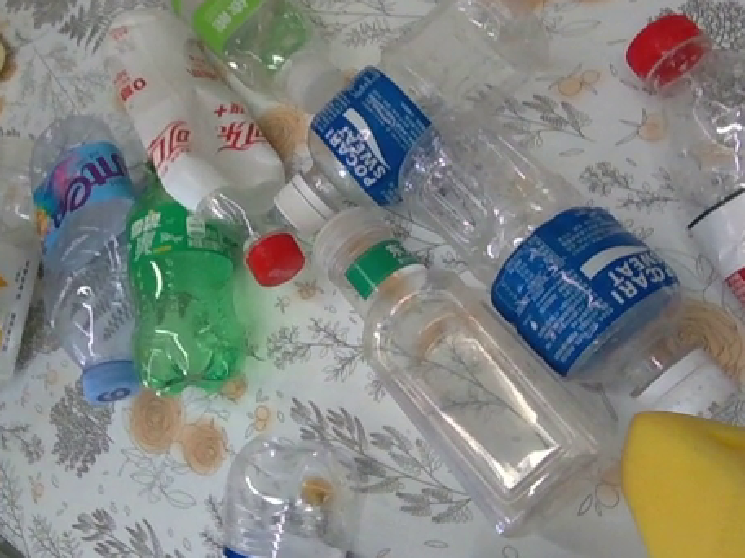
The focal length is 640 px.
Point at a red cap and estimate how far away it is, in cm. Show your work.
Position in the image: (659, 54)
Opposite edges: (645, 28), (687, 70)
Span in pixels = sqrt((687 - 645)**2 + (70 - 28)**2) = 59 px
Real span ~ 2.7 cm
Distance = focal length * real span / span in pixels = 640 * 2.7 / 59 = 29.3 cm
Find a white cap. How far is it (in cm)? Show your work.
Position in the image: (297, 201)
Opposite edges: (284, 187), (323, 226)
Span in pixels = sqrt((323 - 284)**2 + (226 - 187)**2) = 55 px
Real span ~ 3.0 cm
Distance = focal length * real span / span in pixels = 640 * 3.0 / 55 = 34.9 cm
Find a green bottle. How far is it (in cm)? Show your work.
Position in the image: (191, 340)
Opposite edges: (181, 206), (193, 385)
Span in pixels = sqrt((193 - 181)**2 + (385 - 206)**2) = 179 px
Real span ~ 9.8 cm
Distance = focal length * real span / span in pixels = 640 * 9.8 / 179 = 35.0 cm
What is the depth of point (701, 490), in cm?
7.7
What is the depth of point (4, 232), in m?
0.477
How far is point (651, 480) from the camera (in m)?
0.088
